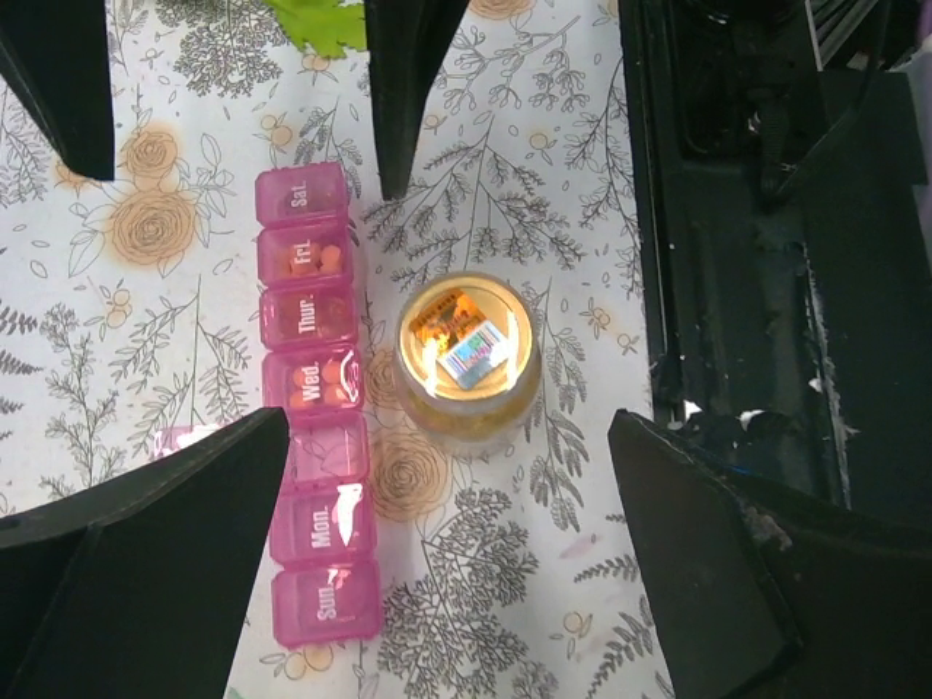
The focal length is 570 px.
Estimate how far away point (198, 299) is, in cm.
26.5
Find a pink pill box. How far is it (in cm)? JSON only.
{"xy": [293, 195], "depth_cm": 25.2}
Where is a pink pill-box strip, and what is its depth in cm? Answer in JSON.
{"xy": [322, 535], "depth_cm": 21.4}
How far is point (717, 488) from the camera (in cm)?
9.1
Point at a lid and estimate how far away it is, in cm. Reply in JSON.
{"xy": [468, 345], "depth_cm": 15.6}
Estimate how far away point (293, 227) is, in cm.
24.9
